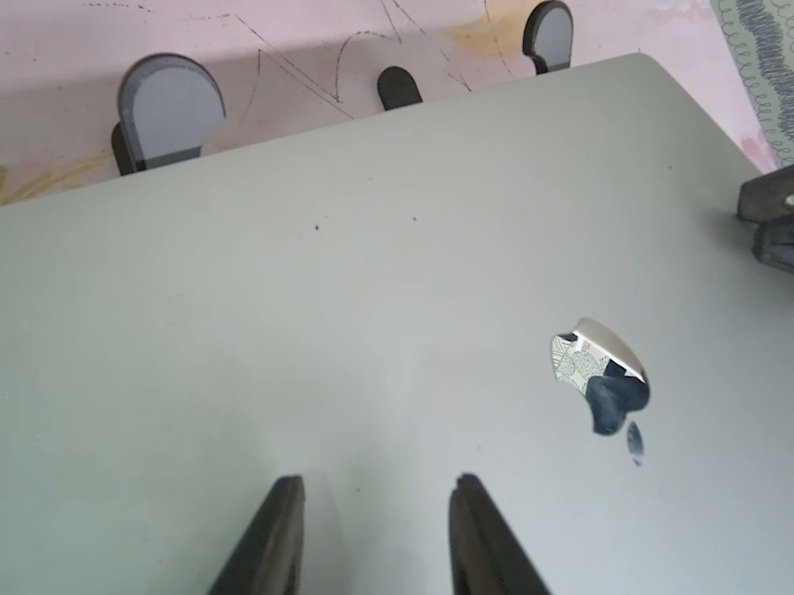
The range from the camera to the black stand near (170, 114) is 14cm.
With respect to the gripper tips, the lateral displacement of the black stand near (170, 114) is 6cm left.
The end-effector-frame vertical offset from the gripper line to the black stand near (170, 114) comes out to 6cm up.
